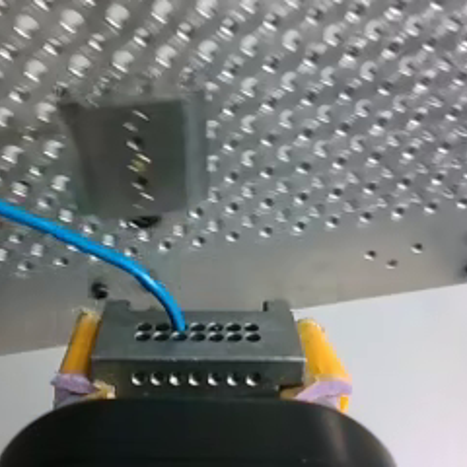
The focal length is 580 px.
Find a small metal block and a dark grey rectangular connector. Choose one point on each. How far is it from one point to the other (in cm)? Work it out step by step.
Small metal block: at (236, 355), depth ≈ 11.2 cm
Dark grey rectangular connector: at (139, 139), depth ≈ 17.2 cm
Offset in the image plane ≈ 5.8 cm
Depth offset = 17.2 − 11.2 = 6.0 cm
Total distance = √(offset in the image plane² + depth offset²) = √(5.8² + 6.0²) = 8.3 cm
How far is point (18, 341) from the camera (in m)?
0.366
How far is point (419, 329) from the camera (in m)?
0.416
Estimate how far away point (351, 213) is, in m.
0.346
